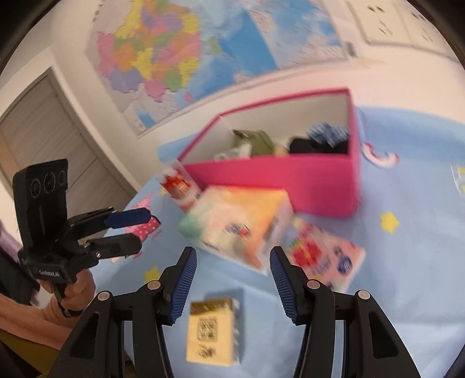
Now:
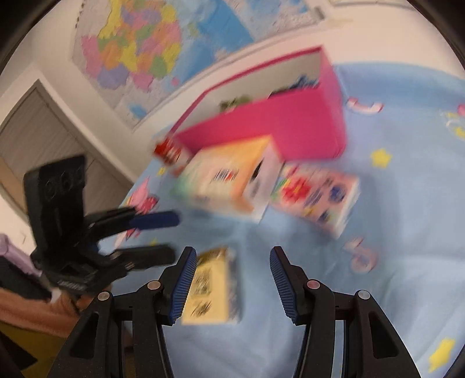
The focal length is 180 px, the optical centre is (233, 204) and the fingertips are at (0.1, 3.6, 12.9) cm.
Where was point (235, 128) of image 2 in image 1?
[250, 175]
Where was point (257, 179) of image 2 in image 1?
[270, 237]
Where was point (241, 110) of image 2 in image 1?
[259, 160]
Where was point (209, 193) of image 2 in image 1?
[221, 245]
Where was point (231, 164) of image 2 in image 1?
[244, 218]
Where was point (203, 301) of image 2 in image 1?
[208, 345]
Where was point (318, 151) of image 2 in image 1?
[330, 210]
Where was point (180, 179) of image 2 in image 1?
[189, 217]
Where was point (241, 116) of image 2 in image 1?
[258, 165]
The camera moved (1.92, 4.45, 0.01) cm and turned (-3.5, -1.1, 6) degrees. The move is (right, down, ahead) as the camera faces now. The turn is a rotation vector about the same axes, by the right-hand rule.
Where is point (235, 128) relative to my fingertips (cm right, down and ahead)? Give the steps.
In image 1: (250, 175)
Lens distortion: too large to triangulate
Depth ≈ 20.4 cm
Right of the camera ≈ 0.2 cm
Down from the camera ≈ -9.2 cm
Offset = (right, down, depth) - fingertips = (0.2, -9.2, 20.4) - (0.1, 3.6, 12.9) = (0.1, -12.8, 7.5) cm
Is that point where the fingertips would close? no
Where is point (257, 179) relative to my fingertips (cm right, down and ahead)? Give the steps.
In image 1: (270, 237)
Lens distortion: small
With the camera's turn undone = (270, 237) rotated by (3.5, 1.1, -6) degrees = (276, 222)
Parallax in y = 222 - 179 = 43 px
Pixels from centre = 222 - 204 = 18 px
Depth = (focal length * move down - pixels from centre * move ahead) / parallax = (180 * 4.45 - 18 * 0.01) / 43 = (801 - 0.18) / 43 = 800.82 / 43 = 18.6 cm
Right of the camera = (x - centre x) * depth / focal length = (257 - 233) * 18.6 / 180 = 2.5 cm
Down from the camera = (y - centre y) * depth / focal length = (179 - 204) * 18.6 / 180 = -2.6 cm
Offset = (right, down, depth) - fingertips = (2.5, -2.6, 18.6) - (0.1, 3.6, 12.9) = (2.4, -6.2, 5.7) cm
Is that point where the fingertips would close? no
